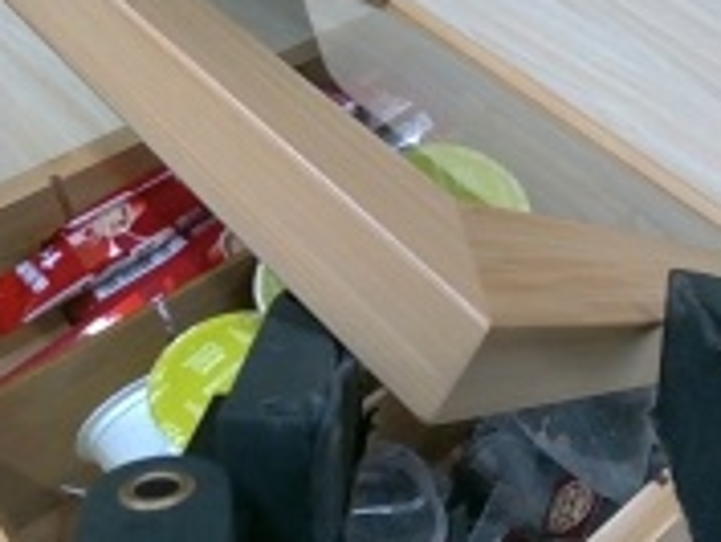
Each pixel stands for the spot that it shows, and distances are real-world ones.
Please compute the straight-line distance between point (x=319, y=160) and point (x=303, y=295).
1.4 centimetres

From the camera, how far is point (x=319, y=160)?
9.1 centimetres

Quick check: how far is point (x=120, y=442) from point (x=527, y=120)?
17.3 centimetres

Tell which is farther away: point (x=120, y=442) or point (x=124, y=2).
point (x=120, y=442)

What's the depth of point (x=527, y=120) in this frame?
31.4 centimetres

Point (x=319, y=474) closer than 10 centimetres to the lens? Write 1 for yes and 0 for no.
1

